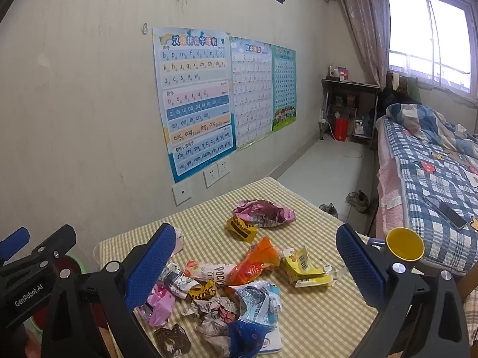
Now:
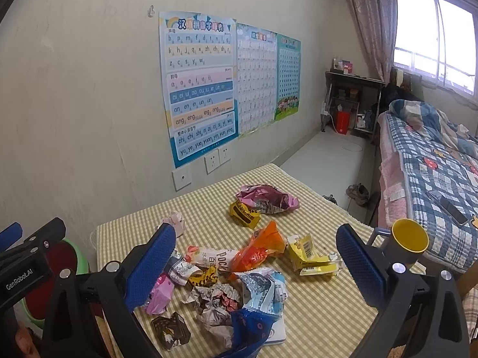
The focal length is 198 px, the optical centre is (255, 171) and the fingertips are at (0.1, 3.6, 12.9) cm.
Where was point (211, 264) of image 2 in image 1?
[210, 278]
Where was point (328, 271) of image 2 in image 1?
[323, 283]
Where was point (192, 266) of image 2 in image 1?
[191, 280]
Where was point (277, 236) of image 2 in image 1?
[271, 251]
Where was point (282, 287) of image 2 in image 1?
[276, 299]
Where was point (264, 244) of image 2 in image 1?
[259, 259]
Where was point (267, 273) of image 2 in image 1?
[263, 286]
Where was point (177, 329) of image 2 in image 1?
[178, 339]
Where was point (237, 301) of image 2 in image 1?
[235, 313]
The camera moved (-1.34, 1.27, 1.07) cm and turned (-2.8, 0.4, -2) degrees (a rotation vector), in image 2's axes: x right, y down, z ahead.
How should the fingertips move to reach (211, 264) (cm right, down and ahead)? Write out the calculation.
In image 1: (210, 278)
Lens distortion: too large to triangulate
Depth ≈ 28.7 cm
Right of the camera ≈ -7.0 cm
Down from the camera ≈ 14.8 cm
Offset = (right, down, depth) - fingertips = (-7.0, 14.8, 28.7) - (0.1, 3.6, 12.9) = (-7.1, 11.2, 15.8) cm
Would closing now pinch that exact spot? no
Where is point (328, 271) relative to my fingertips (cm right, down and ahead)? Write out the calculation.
In image 1: (323, 283)
Lens distortion: large, but it has little effect on this depth
Corrected for the turn = (323, 283) rotated by (2.8, -0.4, 2) degrees = (316, 273)
Parallax in x = 316 - 328 = -12 px
Pixels from centre = 316 - 255 = 61 px
Depth = (focal length × move right - pixels from centre × move ahead) / parallax = (198 × (-1.34) - 61 × 1.07) / (-12) = (-265.32 - 65.27) / (-12) = -330.59 / (-12) = 27.5 cm
Right of the camera ≈ 11.7 cm
Down from the camera ≈ 16.2 cm
Offset = (right, down, depth) - fingertips = (11.7, 16.2, 27.5) - (0.1, 3.6, 12.9) = (11.6, 12.6, 14.6) cm
Would closing now pinch that exact spot? no
